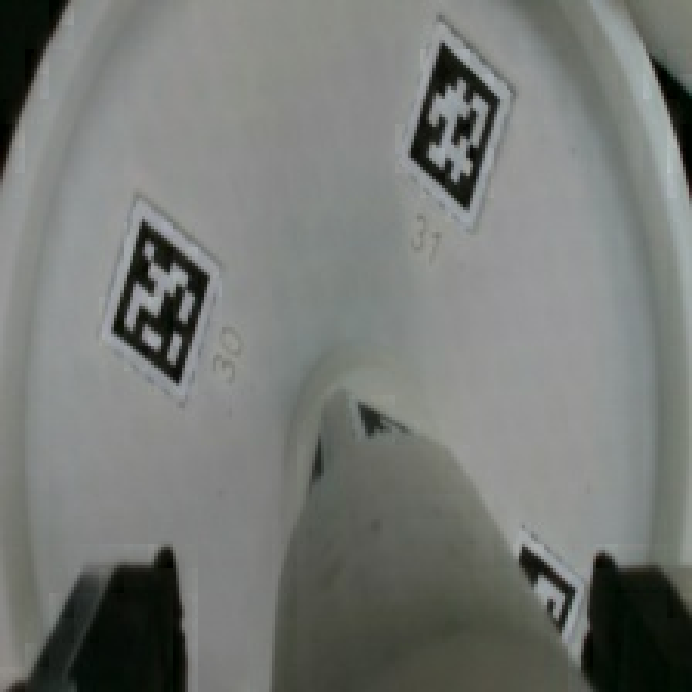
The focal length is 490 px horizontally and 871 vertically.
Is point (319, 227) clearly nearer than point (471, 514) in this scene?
No

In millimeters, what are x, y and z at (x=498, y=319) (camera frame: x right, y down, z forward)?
(44, -3, 146)

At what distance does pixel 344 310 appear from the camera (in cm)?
14.2

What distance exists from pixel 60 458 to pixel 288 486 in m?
0.064

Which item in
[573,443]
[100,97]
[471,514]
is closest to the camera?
[471,514]

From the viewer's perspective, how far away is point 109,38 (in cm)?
12.4

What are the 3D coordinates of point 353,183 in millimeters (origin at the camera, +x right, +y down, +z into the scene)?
(1, -25, 139)

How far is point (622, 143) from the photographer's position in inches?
5.57

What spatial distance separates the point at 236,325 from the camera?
0.457 feet

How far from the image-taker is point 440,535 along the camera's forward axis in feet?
0.210

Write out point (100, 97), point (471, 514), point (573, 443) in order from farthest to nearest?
point (573, 443), point (100, 97), point (471, 514)

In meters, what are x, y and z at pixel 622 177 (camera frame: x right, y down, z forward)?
(0.080, -0.027, 0.144)

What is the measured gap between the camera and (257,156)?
0.446 feet

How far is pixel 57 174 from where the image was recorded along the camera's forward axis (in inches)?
5.00

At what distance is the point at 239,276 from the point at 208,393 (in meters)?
0.021

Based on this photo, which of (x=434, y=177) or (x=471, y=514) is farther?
(x=434, y=177)

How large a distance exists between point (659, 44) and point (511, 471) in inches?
3.11

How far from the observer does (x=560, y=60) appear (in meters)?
0.140

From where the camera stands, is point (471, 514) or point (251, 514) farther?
point (251, 514)

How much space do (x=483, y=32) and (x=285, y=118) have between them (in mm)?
58

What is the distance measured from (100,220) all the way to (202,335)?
3.2 cm

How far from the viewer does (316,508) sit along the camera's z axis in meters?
0.082

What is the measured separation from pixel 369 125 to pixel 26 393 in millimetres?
102
